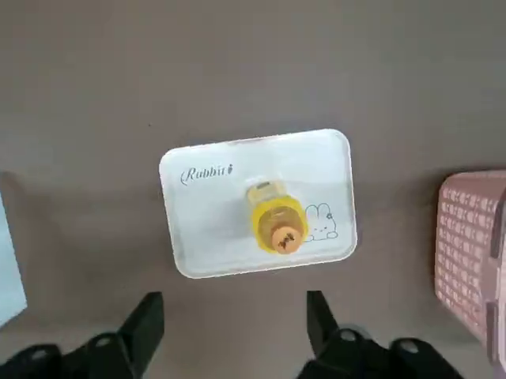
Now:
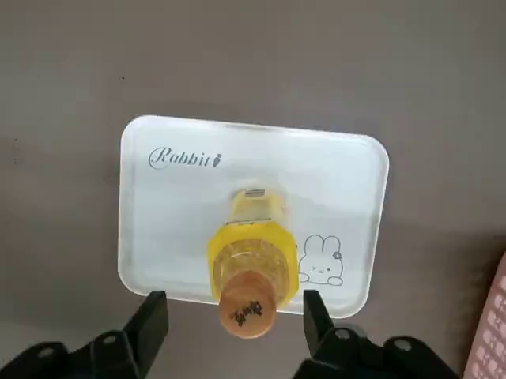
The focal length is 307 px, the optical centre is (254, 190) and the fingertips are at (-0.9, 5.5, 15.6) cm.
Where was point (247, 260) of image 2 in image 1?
[278, 217]
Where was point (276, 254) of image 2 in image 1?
[294, 212]
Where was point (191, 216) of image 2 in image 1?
[220, 213]
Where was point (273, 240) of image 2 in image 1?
[290, 205]
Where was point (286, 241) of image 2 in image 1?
[297, 205]
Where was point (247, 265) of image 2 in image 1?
[280, 219]
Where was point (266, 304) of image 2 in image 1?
[296, 234]
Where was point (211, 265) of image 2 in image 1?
[256, 227]
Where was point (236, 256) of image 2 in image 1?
[272, 216]
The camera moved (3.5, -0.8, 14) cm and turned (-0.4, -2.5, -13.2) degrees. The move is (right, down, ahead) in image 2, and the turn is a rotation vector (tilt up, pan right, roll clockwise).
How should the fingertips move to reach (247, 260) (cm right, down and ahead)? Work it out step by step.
Same point in image 1: (278, 217)
Lens distortion: small
Without the rotation = (278, 217) rotated by (0.4, 2.5, 13.2) degrees = (285, 221)
Disparity in y = 221 - 260 = -39 px
Pixels from centre = 221 - 190 = 31 px
Depth = (focal length * move down - pixels from centre * move ahead) / disparity = (307 * (-0.8) - 31 * 14) / (-39) = (-245.6 - 434) / (-39) = -679.6 / (-39) = 17.4 cm
Right of the camera = (x - centre x) * depth / focal length = (247 - 254) * 17.4 / 307 = -0.4 cm
Down from the camera = (y - centre y) * depth / focal length = (260 - 190) * 17.4 / 307 = 4.0 cm
From the fingertips = (right, down, depth) - fingertips = (-0.4, 4.0, 17.4) - (-0.9, 5.5, 15.6) = (0.5, -1.5, 1.8) cm
Between the fingers? no
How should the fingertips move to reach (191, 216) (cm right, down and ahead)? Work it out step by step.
Same point in image 1: (220, 213)
Lens distortion: small
Without the rotation = (220, 213) rotated by (0.4, 2.5, 13.2) degrees = (229, 204)
Disparity in x = 229 - 191 = 38 px
Pixels from centre = 229 - 254 = -25 px
Depth = (focal length * move right - pixels from centre * move ahead) / disparity = (307 * 3.5 - (-25) * 14) / 38 = (1074.5 - (-350)) / 38 = 1424.5 / 38 = 37.5 cm
Right of the camera = (x - centre x) * depth / focal length = (191 - 254) * 37.5 / 307 = -7.7 cm
Down from the camera = (y - centre y) * depth / focal length = (216 - 190) * 37.5 / 307 = 3.2 cm
From the fingertips = (right, down, depth) - fingertips = (-7.7, 3.2, 37.5) - (-0.9, 5.5, 15.6) = (-6.8, -2.3, 21.9) cm
Between the fingers? no
